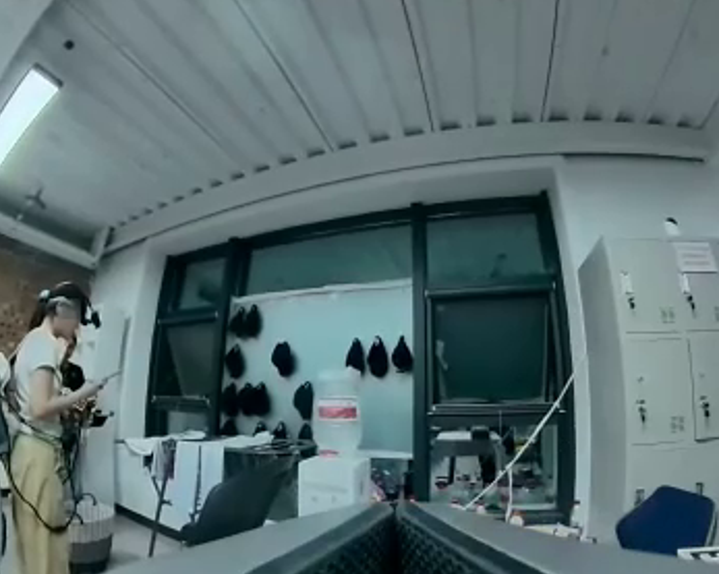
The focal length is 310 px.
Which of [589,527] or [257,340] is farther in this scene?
[257,340]

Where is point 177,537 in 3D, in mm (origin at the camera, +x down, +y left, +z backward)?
(2431, 1972, -2367)

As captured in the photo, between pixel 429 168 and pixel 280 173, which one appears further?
pixel 280 173

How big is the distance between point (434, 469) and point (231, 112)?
11.432ft

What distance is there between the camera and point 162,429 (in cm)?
351.8

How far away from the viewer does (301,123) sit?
8.923ft

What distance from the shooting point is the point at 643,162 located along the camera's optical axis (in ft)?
7.181

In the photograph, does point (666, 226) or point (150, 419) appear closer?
point (666, 226)

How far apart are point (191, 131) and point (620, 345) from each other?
365.2 cm

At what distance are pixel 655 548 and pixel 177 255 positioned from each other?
5.487 metres

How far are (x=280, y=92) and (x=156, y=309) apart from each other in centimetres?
323.2

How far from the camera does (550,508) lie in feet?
6.113

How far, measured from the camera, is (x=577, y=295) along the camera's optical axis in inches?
78.23

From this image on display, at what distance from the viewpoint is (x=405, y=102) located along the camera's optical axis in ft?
8.118

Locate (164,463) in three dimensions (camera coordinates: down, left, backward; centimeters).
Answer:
(120.4, 146.3, -188.9)

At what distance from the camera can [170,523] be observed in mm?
2457

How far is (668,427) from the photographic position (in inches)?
40.17
